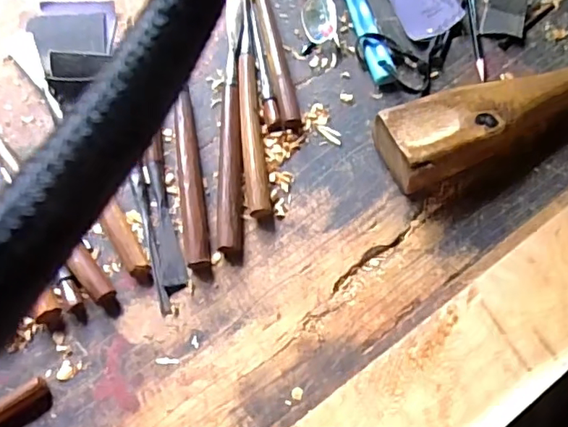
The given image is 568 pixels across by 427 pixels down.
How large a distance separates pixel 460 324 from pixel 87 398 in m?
0.273

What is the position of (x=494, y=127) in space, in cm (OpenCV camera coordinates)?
(17.3, -7.0, 43.2)

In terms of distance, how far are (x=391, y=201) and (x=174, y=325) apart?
202mm

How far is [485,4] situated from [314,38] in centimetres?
17.6

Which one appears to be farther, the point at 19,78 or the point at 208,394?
the point at 19,78

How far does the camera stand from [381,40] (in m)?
0.506

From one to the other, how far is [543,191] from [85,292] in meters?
0.385

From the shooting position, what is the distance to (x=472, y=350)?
342mm

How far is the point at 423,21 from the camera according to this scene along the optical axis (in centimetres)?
52.4

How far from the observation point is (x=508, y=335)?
34.3 cm

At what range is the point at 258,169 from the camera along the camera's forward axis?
1.499 ft

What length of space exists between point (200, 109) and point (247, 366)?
23.3cm

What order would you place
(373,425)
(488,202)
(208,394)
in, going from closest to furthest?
(373,425) → (208,394) → (488,202)

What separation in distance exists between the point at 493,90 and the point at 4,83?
1.418ft

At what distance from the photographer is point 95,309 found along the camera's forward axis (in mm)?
433

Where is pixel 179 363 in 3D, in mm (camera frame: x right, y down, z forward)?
(-76, 112, 413)

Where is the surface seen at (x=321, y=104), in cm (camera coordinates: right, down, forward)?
(3.6, -9.8, 49.5)

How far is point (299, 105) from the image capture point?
19.54 inches

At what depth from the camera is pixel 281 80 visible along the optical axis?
49.3cm

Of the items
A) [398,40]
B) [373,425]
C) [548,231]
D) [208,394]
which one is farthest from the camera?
[398,40]

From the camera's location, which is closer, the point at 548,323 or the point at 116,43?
the point at 548,323

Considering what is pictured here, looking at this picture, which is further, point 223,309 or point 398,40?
point 398,40

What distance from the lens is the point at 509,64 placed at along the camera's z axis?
0.506 metres
